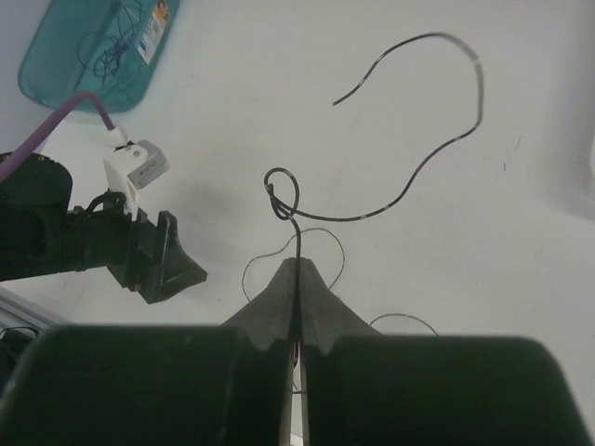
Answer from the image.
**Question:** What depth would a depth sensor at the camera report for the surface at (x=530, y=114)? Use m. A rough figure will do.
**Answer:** Roughly 0.54 meters

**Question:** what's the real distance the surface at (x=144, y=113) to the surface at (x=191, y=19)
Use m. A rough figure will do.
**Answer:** Roughly 0.23 meters

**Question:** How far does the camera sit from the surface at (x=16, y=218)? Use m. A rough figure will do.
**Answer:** Roughly 0.29 meters

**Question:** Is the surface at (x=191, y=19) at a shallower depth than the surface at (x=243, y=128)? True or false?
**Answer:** False

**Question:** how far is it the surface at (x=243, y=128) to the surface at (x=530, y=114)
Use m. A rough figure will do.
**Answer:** Roughly 0.45 meters

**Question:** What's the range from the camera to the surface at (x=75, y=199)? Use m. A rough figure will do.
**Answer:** Roughly 0.65 meters

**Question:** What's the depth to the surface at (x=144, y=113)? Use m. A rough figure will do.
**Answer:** Roughly 0.69 meters

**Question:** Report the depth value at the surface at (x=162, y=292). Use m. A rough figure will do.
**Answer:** Roughly 0.39 meters

